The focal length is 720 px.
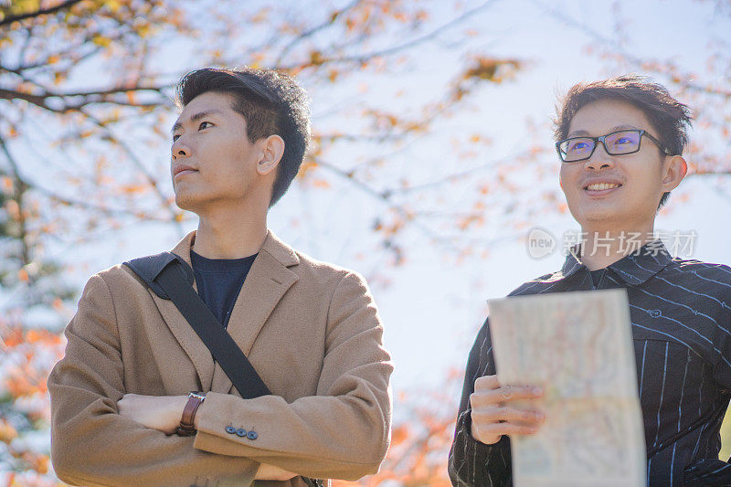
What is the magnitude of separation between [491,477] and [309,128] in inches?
69.6

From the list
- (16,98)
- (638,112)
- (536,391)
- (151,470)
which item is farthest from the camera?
(16,98)

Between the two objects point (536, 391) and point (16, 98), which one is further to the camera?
point (16, 98)

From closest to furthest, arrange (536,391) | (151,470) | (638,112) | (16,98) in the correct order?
(536,391) < (151,470) < (638,112) < (16,98)

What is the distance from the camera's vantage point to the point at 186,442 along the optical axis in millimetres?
2283

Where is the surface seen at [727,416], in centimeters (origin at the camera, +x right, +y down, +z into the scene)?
(191, 91, 378)

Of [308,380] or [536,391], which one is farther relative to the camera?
[308,380]

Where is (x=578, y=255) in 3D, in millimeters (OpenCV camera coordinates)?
(824, 46, 2773)

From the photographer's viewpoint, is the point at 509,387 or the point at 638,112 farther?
the point at 638,112

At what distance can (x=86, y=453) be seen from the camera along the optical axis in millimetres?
2270

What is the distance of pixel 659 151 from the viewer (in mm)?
2695

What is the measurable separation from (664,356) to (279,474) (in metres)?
1.30

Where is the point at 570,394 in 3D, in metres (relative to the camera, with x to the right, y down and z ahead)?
(0.50, 0.37, 1.76)

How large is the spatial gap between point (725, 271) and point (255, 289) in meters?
1.68

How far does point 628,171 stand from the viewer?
8.59 feet

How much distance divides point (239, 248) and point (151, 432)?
2.90 ft

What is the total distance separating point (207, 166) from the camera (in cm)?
285

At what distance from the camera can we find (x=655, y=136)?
272 centimetres

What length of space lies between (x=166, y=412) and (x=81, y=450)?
28cm

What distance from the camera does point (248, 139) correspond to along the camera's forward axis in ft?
9.85

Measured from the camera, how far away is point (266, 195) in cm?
308

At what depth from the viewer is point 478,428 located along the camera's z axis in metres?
2.18

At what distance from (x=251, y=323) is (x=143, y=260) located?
0.57 metres
